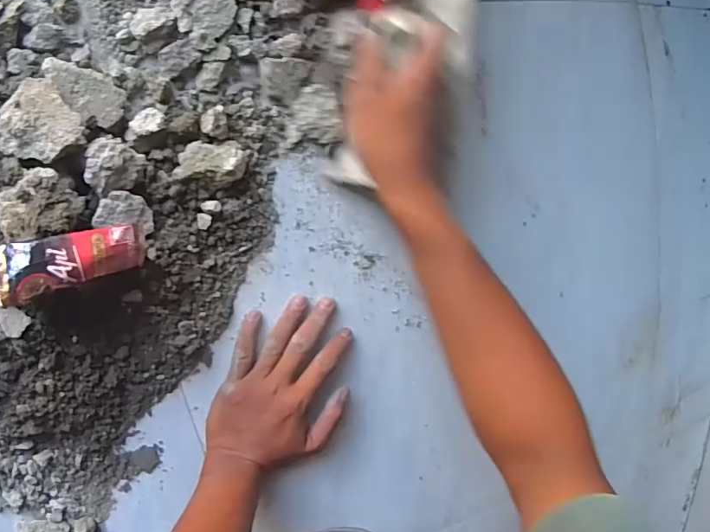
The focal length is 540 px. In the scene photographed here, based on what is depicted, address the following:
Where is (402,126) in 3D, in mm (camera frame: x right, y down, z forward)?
(32, -93, 347)

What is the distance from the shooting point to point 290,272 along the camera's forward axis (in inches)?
18.40

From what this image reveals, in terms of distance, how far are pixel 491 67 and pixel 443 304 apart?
0.26 m

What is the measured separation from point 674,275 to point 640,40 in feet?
1.06

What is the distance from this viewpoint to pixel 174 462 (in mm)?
473

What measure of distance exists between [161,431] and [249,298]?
0.16 meters

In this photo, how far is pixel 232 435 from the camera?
45.8 cm

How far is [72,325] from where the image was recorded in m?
0.39

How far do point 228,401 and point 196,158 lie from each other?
214 mm

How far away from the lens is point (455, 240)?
0.35 metres

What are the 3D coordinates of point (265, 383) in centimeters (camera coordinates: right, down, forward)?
(-7.6, 10.2, 44.6)

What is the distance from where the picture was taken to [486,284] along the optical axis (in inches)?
13.95

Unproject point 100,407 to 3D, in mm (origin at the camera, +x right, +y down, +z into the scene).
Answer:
(-221, 126, 419)

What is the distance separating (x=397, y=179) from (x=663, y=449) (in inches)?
29.19

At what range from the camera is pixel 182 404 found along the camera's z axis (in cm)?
46.3

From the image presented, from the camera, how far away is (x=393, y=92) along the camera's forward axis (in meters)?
0.35

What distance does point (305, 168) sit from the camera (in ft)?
1.47
